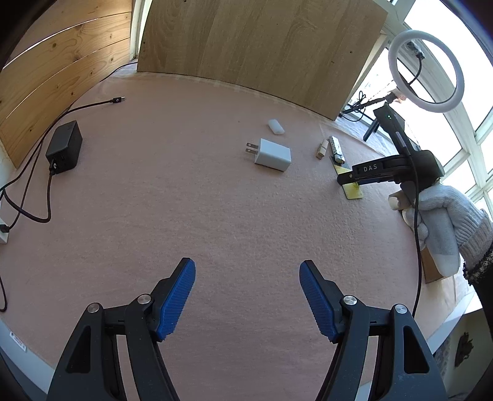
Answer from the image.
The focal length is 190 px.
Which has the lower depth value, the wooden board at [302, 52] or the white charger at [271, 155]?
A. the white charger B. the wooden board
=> A
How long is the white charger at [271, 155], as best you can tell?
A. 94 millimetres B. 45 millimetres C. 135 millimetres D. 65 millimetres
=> D
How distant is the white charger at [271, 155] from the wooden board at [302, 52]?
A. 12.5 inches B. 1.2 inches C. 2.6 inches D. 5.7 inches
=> A
